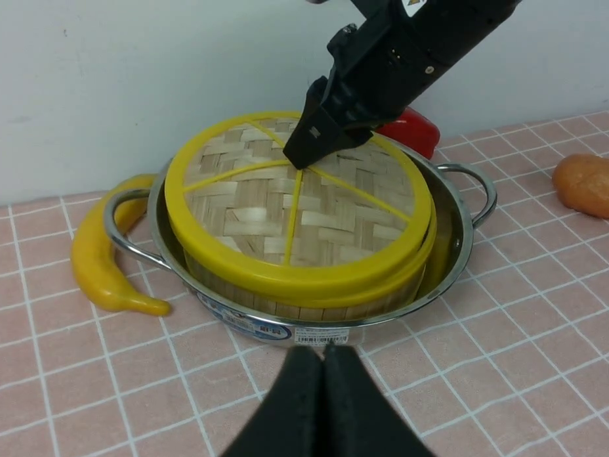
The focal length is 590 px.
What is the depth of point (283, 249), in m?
0.438
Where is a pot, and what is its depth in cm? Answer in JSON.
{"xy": [275, 330], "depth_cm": 42.6}
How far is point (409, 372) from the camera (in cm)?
47.8
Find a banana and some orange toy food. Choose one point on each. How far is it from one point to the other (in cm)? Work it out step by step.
Banana: pixel (106, 287), depth ≈ 47.9 cm
Orange toy food: pixel (599, 186), depth ≈ 62.8 cm
Difference in the image plane ≈ 47.9 cm
Depth difference = 62.8 − 47.9 = 14.9 cm
Distance = √(difference in the image plane² + depth difference²) = √(47.9² + 14.9²) = 50.2 cm
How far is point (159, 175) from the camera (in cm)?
51.4
